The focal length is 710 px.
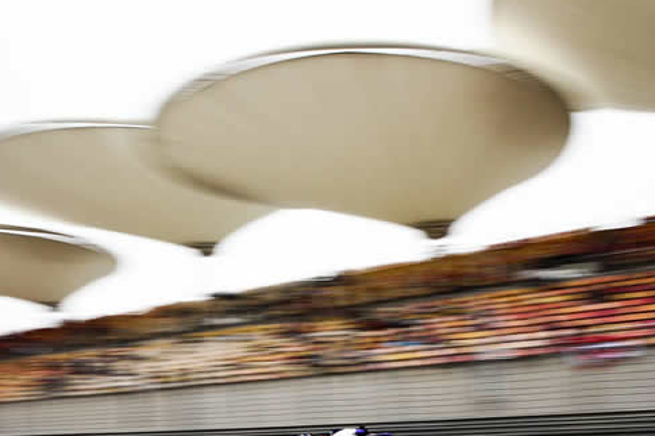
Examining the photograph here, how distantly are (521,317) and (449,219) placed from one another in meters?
8.96

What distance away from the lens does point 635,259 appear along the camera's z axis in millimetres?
13181

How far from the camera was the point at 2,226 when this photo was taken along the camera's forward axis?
23.7 m

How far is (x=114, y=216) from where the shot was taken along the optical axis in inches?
868

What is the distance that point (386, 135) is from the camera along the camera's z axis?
16293mm

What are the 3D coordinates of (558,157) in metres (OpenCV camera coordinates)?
(5.88, -1.54, 18.39)

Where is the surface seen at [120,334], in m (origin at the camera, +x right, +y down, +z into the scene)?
(-5.99, 3.36, 20.18)

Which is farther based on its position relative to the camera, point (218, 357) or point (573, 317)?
point (218, 357)

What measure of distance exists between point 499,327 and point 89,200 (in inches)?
497

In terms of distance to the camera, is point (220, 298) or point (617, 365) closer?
point (617, 365)

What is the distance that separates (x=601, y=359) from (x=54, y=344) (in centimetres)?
1744

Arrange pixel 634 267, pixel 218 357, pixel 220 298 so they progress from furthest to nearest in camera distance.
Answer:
1. pixel 220 298
2. pixel 218 357
3. pixel 634 267

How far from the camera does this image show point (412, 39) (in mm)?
13302

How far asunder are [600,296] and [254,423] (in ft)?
23.7

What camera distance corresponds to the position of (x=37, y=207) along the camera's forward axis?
20919 mm

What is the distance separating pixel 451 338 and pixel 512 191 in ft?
28.9

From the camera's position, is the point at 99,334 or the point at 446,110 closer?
the point at 446,110

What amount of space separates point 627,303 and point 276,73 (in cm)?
754

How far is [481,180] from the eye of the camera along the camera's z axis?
1951 centimetres

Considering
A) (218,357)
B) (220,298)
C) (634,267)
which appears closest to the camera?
(634,267)

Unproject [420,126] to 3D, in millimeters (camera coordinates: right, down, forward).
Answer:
(2078, -2051, 16033)

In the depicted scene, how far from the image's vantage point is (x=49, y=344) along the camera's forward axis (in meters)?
22.7

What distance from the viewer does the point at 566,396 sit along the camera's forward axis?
11.3 metres
